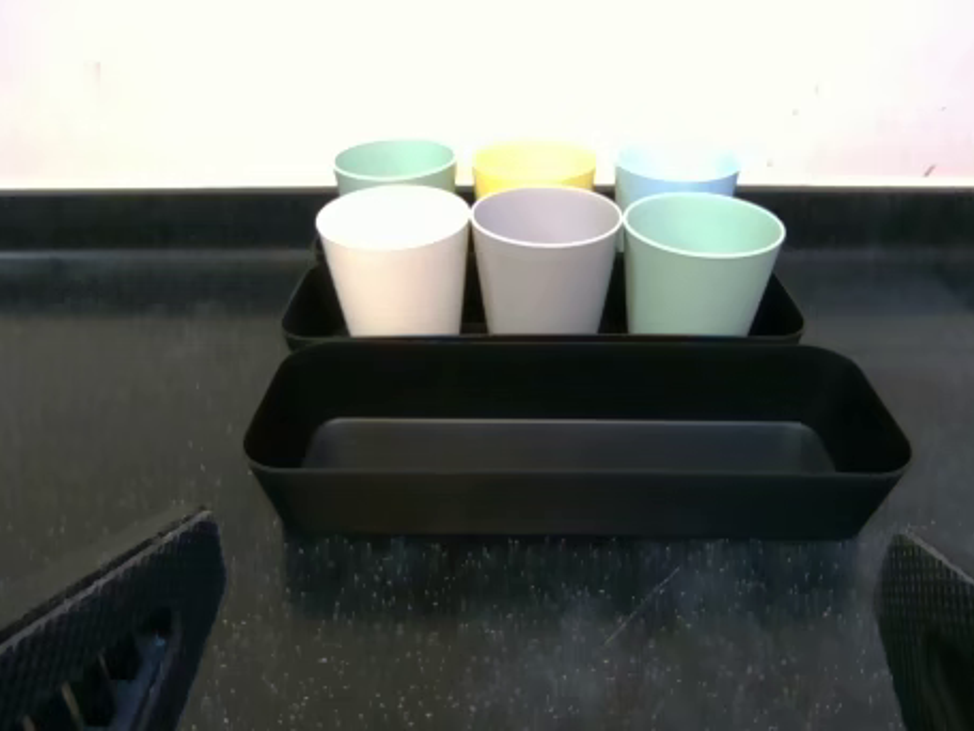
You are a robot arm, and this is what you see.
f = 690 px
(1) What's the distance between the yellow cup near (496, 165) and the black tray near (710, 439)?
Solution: 234 mm
